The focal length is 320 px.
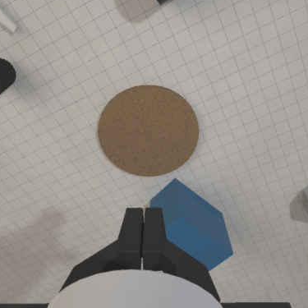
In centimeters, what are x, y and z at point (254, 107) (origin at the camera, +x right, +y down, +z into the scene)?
(8.7, -4.0, 27.3)

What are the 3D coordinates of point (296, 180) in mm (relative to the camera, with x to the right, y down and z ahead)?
(140, 26, 313)

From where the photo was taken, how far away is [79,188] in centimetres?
31.6

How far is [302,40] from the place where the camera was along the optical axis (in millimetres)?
245

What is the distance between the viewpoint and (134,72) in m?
0.26

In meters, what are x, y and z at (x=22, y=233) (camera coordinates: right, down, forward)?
(-0.141, 0.085, 0.346)

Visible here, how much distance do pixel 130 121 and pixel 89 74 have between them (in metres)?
0.05

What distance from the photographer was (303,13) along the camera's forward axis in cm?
23.5

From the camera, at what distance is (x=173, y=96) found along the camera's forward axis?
26.4 centimetres

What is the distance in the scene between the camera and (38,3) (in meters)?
0.23

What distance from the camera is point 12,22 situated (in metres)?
0.23

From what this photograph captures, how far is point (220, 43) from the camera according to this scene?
24.6cm

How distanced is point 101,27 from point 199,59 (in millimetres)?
79

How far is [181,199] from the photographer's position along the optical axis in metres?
0.29
